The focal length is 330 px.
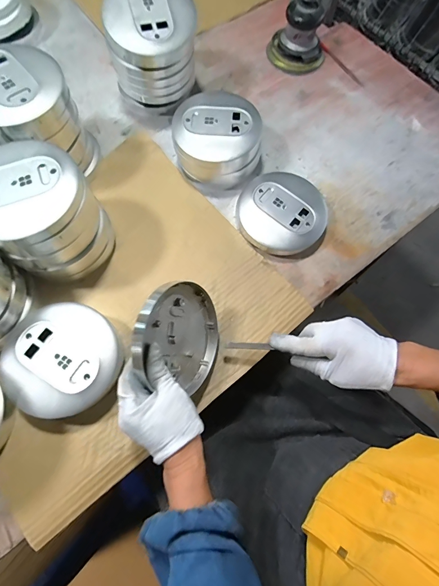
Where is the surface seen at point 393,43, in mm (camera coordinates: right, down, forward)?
(550, -786, 1029)

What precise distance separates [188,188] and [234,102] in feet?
0.48

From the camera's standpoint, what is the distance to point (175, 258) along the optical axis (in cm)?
49.3

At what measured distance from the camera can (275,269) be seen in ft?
1.61

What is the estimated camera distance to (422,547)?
0.682ft

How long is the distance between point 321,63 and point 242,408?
0.67 meters

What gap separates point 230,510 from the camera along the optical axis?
31.5 cm

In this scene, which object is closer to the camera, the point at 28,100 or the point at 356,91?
the point at 28,100

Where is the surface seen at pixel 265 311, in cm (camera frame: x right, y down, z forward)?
(6.6, 2.7, 46.8)

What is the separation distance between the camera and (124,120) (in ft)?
1.93

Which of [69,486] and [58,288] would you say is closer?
[69,486]

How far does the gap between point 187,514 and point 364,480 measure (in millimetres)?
162

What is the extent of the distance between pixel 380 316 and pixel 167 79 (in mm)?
1053

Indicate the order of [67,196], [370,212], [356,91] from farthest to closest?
[356,91]
[370,212]
[67,196]

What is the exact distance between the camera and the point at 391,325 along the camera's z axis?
1205 millimetres

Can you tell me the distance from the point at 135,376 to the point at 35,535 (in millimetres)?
232

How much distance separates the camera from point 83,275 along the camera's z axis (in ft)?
1.53

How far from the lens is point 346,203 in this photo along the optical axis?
537 mm

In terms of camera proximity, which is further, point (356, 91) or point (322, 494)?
point (356, 91)

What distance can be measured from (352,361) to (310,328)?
0.216 feet

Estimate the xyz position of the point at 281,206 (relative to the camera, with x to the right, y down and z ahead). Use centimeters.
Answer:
(9.4, -13.1, 49.4)

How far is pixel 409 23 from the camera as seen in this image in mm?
1034

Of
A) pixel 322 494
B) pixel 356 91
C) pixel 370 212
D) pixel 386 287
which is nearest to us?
pixel 322 494
